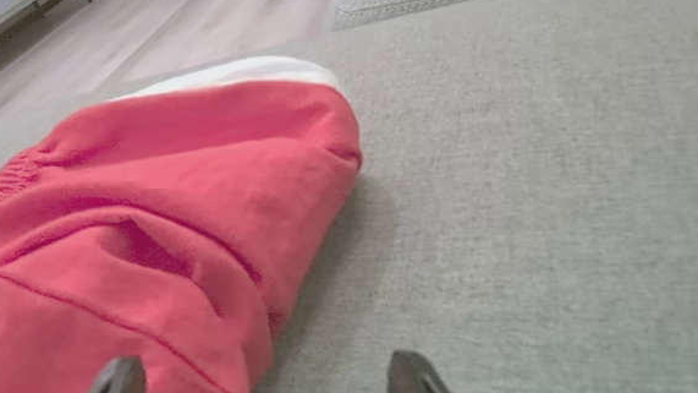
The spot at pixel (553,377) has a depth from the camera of 14 cm.
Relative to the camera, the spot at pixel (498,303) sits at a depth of 16 cm.
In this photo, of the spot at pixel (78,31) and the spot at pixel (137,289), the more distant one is the spot at pixel (78,31).
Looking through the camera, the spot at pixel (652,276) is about 16 cm away.
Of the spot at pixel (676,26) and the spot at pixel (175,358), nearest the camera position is the spot at pixel (175,358).
